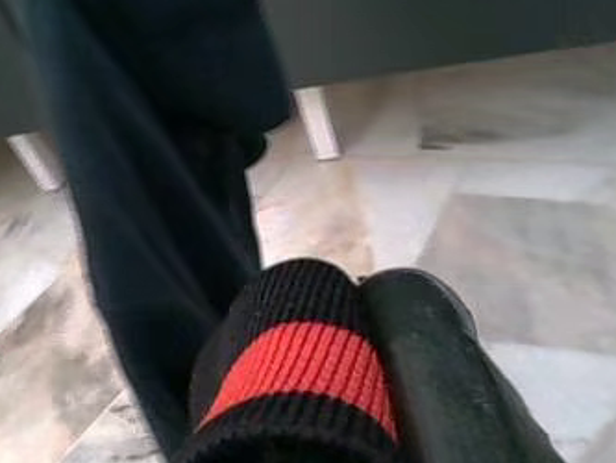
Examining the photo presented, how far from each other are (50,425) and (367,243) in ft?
1.823

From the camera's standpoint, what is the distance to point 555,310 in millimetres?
993

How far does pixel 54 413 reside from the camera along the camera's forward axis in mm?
1083

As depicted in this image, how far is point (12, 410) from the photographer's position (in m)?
1.108

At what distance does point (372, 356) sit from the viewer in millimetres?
68

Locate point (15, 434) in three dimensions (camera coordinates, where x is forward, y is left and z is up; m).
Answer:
(1.073, 0.442, -0.308)

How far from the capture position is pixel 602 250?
3.414 feet

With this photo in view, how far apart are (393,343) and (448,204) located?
1.133 m

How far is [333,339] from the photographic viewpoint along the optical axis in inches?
2.66

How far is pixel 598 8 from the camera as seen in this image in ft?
3.083

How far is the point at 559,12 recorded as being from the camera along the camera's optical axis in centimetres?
95.3

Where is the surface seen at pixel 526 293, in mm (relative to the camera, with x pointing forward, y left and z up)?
(1023, -288, -85)

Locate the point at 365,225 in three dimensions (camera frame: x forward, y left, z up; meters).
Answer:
(1.203, -0.089, 0.008)

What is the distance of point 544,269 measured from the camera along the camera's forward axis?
104.2 centimetres

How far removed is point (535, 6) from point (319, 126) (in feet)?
1.430
